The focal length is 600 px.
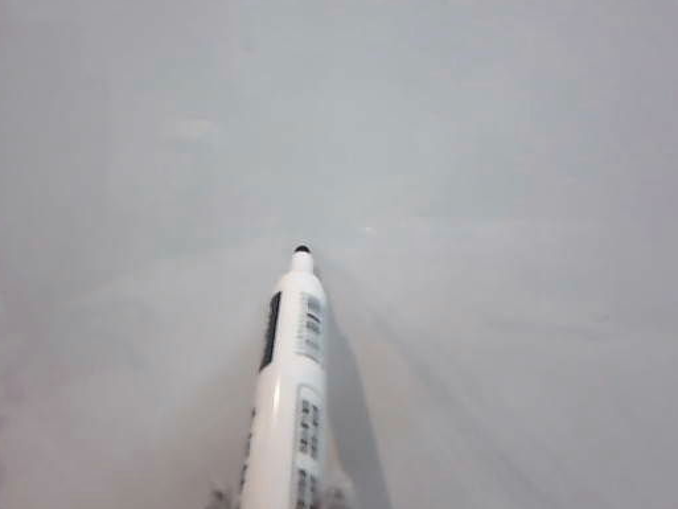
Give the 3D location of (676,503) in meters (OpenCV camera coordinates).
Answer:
(0.087, 0.064, 0.156)

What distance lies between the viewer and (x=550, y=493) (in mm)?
174

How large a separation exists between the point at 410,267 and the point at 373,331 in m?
0.027

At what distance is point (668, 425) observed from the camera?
15.5 centimetres

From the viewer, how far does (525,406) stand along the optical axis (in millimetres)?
175

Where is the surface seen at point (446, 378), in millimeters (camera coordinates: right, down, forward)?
(33, 39, 187)

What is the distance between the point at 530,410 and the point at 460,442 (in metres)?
0.026

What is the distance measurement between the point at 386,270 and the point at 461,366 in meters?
0.037

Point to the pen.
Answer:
[286,417]

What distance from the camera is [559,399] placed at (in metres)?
0.169

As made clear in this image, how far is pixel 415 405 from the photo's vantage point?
0.194 meters

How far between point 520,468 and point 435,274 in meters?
0.063

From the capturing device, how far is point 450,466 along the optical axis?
191mm

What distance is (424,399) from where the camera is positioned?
19.2 centimetres

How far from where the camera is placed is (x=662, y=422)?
15.5cm
